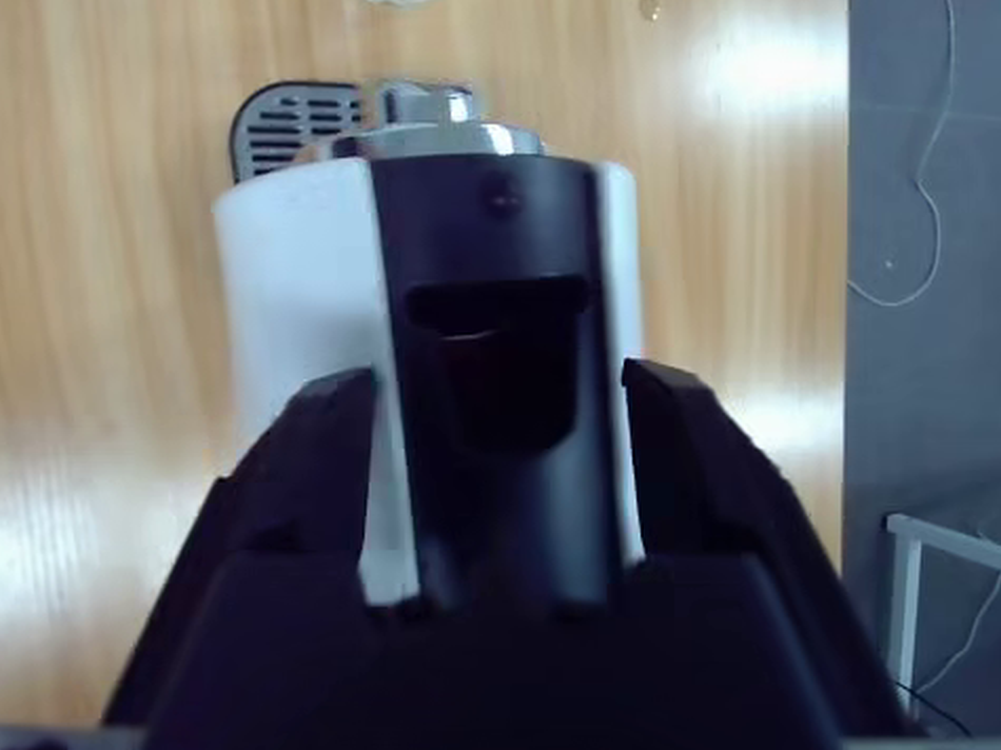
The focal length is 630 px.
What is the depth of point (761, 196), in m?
0.420
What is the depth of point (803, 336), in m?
0.450
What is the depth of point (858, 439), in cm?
155.9
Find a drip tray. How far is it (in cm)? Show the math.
Location: (296, 112)
Edge pixels: (230, 148), (353, 87)
Size in the image = √((353 − 230)² + (148 − 87)²) = 137 px
Actual size ≈ 6.2 cm
Depth = focal length × actual size ÷ size in the image = 630 × 6.2 ÷ 137 = 28.5 cm
